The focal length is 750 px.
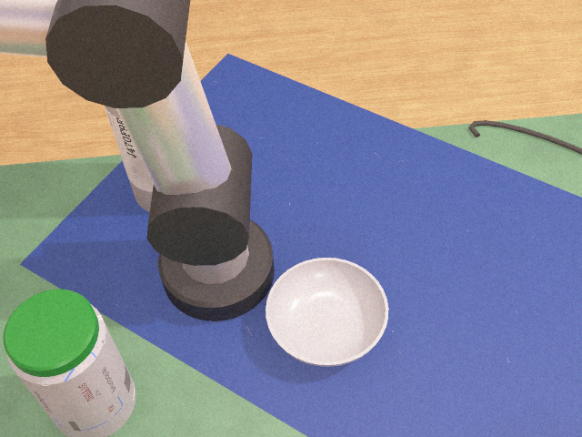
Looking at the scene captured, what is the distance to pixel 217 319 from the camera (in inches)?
29.84

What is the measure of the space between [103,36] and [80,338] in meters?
0.241

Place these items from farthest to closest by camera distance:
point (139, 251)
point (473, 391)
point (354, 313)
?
point (139, 251) → point (354, 313) → point (473, 391)

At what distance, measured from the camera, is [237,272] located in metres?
0.754

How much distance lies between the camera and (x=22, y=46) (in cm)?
53.7

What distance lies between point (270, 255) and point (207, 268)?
7.4cm

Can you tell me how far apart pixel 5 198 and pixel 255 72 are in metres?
0.348

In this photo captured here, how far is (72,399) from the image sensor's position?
61.8cm

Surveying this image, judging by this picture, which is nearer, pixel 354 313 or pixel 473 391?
pixel 473 391

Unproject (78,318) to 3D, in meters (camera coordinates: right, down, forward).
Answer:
(-0.170, 0.080, 0.603)

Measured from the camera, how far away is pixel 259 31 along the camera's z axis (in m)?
2.113

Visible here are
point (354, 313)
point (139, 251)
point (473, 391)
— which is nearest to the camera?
point (473, 391)

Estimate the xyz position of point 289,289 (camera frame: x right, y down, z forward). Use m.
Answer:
(-0.001, 0.072, 0.766)

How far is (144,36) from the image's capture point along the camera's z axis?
48.4cm

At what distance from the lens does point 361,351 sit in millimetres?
719

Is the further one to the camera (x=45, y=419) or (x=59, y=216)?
(x=59, y=216)

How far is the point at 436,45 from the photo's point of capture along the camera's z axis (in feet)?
6.713

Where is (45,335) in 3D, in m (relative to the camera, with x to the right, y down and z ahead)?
(-0.194, 0.092, 0.595)

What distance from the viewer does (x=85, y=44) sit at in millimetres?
488

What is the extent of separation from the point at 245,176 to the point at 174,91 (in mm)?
146

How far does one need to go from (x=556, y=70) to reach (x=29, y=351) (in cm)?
171.9

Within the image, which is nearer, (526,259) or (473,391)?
(473,391)

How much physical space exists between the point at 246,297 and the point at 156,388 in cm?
12.2
